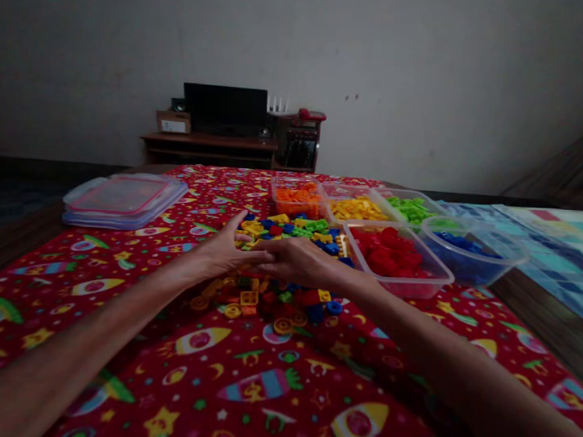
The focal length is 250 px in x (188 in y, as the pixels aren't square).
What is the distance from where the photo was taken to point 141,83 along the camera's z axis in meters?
1.603

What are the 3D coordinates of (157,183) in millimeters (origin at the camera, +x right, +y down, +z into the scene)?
(-303, -105, 567)

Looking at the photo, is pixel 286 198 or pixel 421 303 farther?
pixel 286 198

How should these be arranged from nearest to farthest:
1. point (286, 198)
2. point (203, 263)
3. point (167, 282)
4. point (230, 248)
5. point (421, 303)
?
point (167, 282), point (203, 263), point (230, 248), point (421, 303), point (286, 198)

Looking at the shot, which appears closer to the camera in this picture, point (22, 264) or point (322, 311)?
point (322, 311)

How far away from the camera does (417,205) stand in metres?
0.650

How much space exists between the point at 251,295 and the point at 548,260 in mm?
1270

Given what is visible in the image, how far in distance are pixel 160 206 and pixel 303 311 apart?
14.79 inches

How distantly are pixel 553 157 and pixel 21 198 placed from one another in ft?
13.015

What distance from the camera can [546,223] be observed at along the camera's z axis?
133.5 centimetres

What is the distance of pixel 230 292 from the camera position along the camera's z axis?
34.6cm

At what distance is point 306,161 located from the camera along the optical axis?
1.602 m

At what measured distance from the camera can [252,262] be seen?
301 mm

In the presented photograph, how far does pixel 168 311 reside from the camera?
311mm

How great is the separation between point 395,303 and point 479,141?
238.6cm

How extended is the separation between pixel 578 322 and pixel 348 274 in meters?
0.388

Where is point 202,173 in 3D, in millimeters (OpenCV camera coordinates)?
(-270, -182, 759)

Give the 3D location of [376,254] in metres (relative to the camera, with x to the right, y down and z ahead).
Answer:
(0.128, 0.072, 0.387)

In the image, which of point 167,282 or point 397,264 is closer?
point 167,282

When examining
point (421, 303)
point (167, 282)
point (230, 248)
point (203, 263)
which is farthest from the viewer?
point (421, 303)

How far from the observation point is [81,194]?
478 mm

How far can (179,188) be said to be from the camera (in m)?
0.573

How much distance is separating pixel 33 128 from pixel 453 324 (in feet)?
8.171
